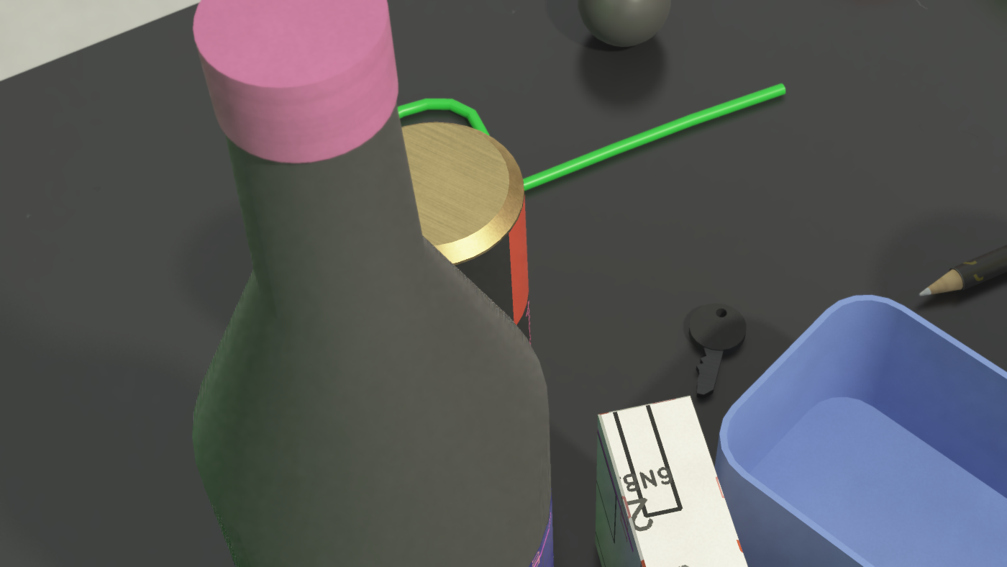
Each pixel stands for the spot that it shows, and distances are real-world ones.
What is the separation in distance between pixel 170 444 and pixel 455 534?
25.9cm

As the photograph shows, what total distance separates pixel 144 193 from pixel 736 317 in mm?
236

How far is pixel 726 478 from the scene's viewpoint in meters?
0.470

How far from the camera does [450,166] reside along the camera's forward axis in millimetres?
440

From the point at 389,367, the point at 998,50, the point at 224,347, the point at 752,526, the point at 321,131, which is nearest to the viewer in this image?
the point at 321,131

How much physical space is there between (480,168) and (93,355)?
202 mm

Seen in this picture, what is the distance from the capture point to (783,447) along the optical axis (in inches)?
20.95

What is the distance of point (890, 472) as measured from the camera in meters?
0.525

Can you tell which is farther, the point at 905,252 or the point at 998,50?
the point at 998,50

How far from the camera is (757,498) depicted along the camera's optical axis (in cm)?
46.2

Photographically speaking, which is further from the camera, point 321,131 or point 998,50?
point 998,50

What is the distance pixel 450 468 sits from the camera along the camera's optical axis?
30.3cm

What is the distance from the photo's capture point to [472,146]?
444 millimetres

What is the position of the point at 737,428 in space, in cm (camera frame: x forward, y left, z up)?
(48.6, -7.3, -4.5)

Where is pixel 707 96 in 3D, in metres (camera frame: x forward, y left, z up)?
(0.634, -0.083, 0.076)

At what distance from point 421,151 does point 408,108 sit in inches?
7.48

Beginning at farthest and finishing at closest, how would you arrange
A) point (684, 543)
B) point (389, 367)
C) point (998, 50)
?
point (998, 50), point (684, 543), point (389, 367)

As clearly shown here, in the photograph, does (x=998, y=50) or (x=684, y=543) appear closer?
(x=684, y=543)

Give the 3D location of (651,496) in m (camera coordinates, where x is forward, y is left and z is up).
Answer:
(0.433, -0.041, -0.059)

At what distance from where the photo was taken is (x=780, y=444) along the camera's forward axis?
53.3 centimetres

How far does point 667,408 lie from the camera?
0.450 meters

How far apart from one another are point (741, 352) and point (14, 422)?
0.261 meters

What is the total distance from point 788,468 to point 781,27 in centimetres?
21.4
